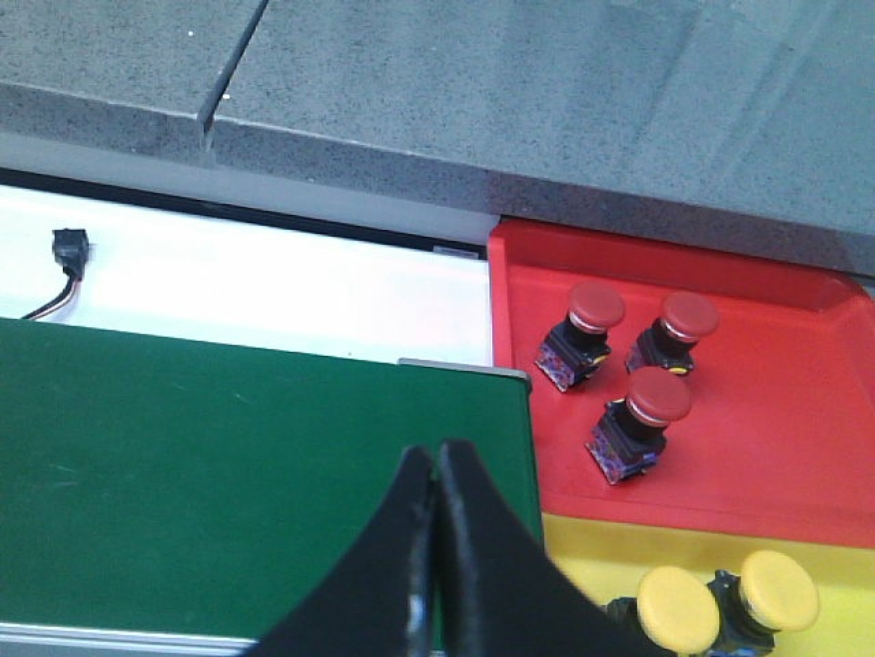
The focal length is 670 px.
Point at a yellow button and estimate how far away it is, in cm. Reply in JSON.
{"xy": [678, 616], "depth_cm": 30.3}
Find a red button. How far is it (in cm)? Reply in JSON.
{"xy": [658, 400], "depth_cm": 38.4}
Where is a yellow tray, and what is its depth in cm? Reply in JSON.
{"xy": [603, 557], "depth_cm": 39.3}
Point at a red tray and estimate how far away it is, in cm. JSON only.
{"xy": [770, 457], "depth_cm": 46.9}
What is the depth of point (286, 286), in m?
0.50
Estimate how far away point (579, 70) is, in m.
0.61
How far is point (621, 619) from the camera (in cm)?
33.7
